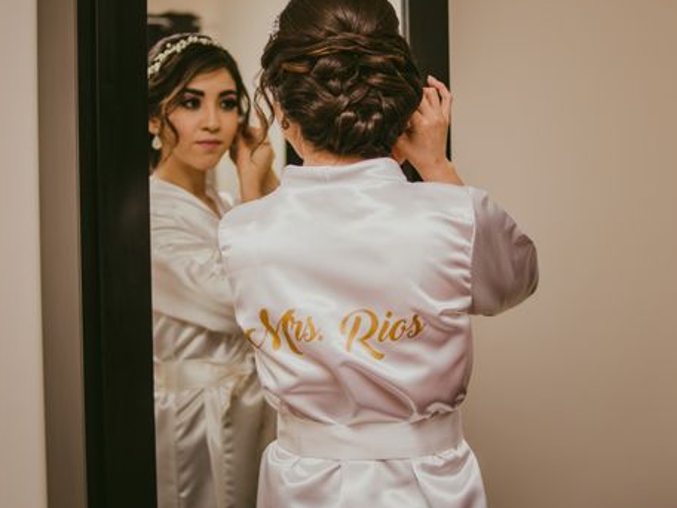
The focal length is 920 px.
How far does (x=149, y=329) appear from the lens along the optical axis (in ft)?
4.20

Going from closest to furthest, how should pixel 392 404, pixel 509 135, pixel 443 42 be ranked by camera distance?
1. pixel 392 404
2. pixel 443 42
3. pixel 509 135

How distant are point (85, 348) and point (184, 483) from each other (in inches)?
9.5

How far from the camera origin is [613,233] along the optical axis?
2250mm

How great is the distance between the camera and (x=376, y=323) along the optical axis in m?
1.15

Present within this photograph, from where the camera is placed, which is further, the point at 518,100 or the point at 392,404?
the point at 518,100

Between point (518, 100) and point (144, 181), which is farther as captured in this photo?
point (518, 100)

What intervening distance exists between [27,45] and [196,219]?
0.62m

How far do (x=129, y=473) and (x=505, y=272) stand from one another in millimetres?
583

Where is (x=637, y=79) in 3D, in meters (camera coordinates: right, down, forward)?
(0.73, -0.42, 2.25)

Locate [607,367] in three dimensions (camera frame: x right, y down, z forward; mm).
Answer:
(653, 275, 2271)

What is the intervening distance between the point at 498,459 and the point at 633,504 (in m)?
0.41

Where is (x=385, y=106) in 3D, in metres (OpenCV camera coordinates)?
(0.06, -0.19, 1.16)

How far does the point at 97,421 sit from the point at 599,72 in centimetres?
149

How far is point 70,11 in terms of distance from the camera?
4.17ft

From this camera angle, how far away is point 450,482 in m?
1.22

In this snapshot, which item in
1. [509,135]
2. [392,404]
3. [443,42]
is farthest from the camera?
[509,135]

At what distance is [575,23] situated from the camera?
2.17 m

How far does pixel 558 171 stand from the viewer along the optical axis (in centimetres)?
218

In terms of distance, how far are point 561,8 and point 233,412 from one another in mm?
1324

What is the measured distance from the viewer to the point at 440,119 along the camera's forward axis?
4.28 ft

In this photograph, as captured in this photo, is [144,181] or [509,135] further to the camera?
[509,135]

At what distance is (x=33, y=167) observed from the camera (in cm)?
170
